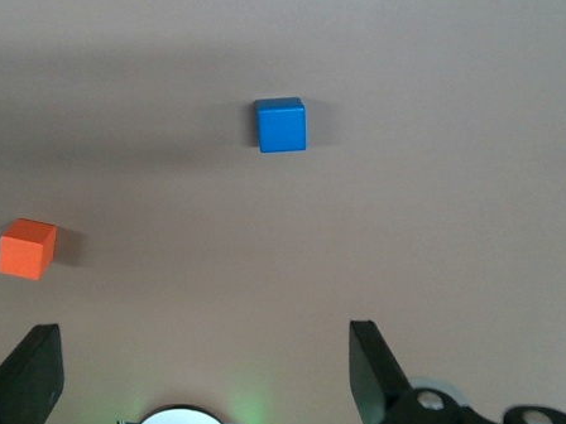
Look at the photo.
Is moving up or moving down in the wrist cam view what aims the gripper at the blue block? Up.
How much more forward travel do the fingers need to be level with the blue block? ~14.2 inches.
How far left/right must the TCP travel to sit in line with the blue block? Right: 2.3 inches.
